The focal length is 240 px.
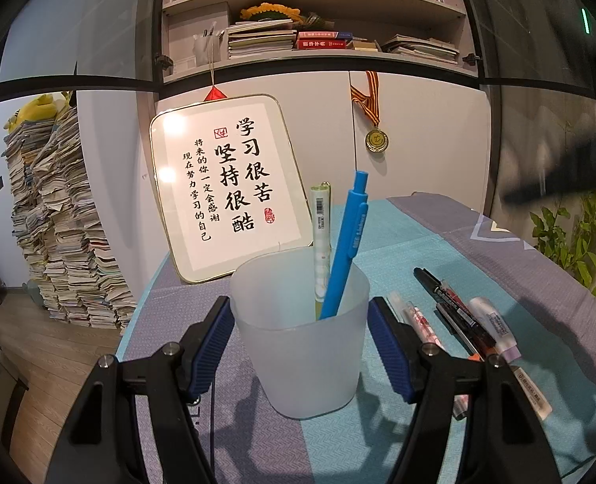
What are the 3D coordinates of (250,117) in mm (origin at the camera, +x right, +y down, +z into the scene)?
(-68, -176, 308)

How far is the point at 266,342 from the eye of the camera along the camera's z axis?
98 millimetres

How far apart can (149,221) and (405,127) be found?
0.76 m

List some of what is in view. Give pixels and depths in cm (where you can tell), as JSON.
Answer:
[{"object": "medal", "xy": [377, 138], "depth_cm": 57.8}, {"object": "green plant", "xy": [579, 248]}, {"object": "pale green pen", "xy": [320, 233], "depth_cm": 10.9}, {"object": "framed calligraphy board", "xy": [223, 186], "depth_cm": 29.6}, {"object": "blue pen", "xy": [343, 253], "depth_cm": 9.8}, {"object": "frosted white cup", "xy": [303, 335], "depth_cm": 9.4}]

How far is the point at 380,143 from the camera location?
0.58 m

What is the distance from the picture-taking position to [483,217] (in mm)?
359

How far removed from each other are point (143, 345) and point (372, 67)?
30.04 inches

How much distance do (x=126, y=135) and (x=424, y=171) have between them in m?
0.84

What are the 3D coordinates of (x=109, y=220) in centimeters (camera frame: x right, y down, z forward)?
(-55.2, -6.1, 54.9)

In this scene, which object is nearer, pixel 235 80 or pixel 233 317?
pixel 233 317

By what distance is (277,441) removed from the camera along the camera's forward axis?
0.12 m

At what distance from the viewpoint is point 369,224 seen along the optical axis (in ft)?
1.26

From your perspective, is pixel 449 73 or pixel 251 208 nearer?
pixel 251 208

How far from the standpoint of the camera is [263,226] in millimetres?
312

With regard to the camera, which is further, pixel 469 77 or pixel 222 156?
pixel 469 77

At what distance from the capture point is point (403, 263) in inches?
11.00

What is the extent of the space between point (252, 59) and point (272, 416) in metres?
0.69

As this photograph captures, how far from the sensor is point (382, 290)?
24.4 centimetres
